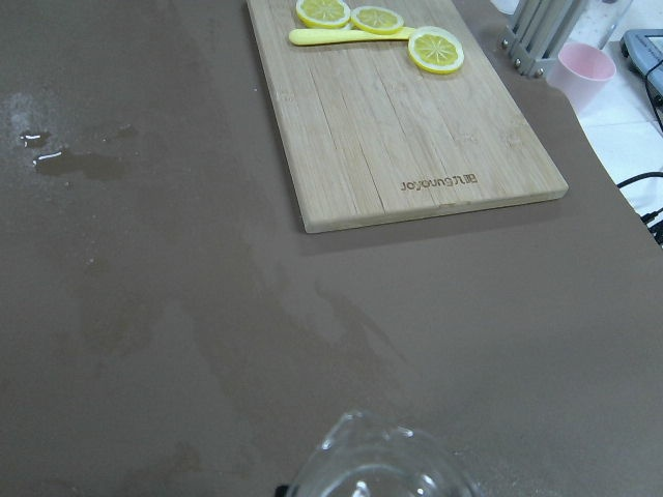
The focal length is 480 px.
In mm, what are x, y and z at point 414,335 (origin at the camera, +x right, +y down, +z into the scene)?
(60, 65, 348)

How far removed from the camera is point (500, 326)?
36.1cm

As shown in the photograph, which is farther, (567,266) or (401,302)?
(567,266)

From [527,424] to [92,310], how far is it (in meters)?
0.307

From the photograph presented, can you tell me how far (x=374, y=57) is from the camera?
49.2cm

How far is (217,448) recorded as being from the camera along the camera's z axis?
29.2 centimetres

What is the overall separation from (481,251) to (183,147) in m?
0.269

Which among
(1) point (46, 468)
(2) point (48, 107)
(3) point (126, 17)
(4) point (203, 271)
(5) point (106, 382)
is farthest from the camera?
(3) point (126, 17)

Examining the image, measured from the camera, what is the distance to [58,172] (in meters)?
0.388

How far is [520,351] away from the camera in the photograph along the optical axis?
352 mm

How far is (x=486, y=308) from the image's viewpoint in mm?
368

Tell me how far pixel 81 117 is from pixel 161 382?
258 mm

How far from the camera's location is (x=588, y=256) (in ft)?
1.335

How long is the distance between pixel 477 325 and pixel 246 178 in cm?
22.2

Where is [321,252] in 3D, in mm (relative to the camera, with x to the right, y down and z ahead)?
(-9, 4, 377)

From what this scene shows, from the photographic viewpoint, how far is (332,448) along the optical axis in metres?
0.299

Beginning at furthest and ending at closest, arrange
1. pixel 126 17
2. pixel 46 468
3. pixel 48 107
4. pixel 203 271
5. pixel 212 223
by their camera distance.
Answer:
1. pixel 126 17
2. pixel 48 107
3. pixel 212 223
4. pixel 203 271
5. pixel 46 468

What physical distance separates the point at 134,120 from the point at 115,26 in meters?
0.142

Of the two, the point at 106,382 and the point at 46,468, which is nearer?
the point at 46,468

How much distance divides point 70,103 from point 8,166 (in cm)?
8.3

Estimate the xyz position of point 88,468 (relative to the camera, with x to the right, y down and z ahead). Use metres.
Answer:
(-0.142, 0.129, 0.278)

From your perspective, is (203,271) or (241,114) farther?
(241,114)

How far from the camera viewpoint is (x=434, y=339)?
349 mm
